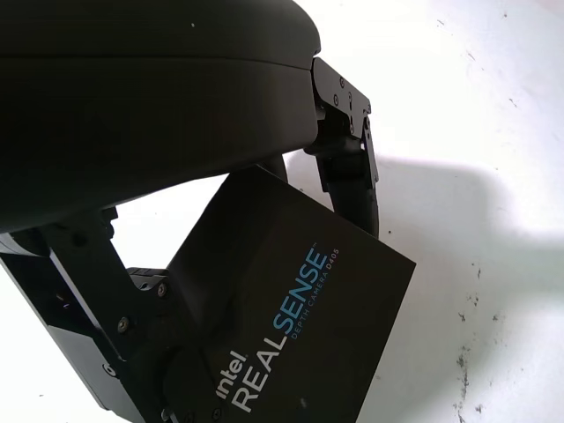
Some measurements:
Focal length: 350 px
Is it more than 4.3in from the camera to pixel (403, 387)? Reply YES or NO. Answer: YES.
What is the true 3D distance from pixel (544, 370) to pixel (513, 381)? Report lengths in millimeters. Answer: 33
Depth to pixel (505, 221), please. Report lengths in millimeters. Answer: 289
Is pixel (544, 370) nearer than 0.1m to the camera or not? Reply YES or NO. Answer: NO.
